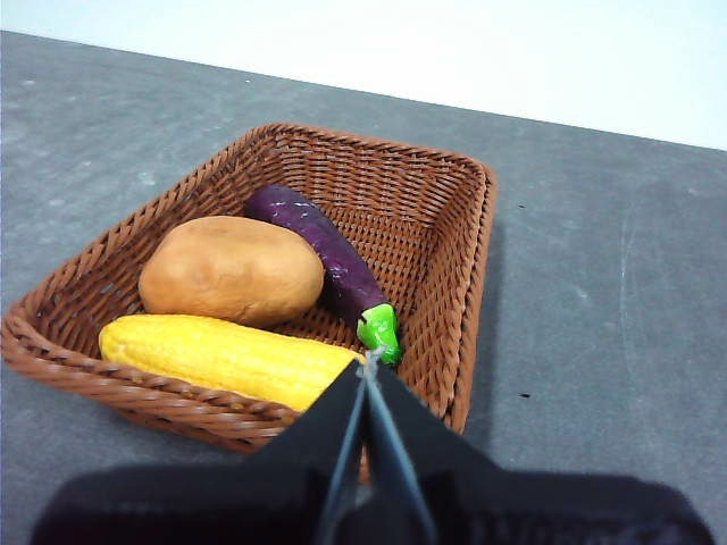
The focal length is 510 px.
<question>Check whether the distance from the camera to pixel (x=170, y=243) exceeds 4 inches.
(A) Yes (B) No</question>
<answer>A</answer>
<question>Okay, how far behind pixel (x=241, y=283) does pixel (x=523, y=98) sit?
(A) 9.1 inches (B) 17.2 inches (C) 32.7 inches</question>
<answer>B</answer>
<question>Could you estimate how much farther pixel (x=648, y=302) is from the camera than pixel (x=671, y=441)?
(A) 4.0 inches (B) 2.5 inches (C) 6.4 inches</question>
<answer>A</answer>
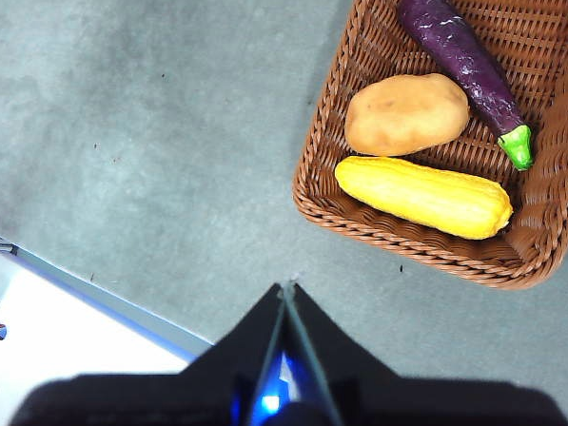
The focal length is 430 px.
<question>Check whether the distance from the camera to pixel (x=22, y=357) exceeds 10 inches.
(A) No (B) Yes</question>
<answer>B</answer>
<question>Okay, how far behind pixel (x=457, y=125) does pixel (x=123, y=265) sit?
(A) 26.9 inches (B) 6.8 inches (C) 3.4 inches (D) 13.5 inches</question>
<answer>B</answer>
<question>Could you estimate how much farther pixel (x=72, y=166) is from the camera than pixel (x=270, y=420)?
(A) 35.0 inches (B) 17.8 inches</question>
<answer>B</answer>
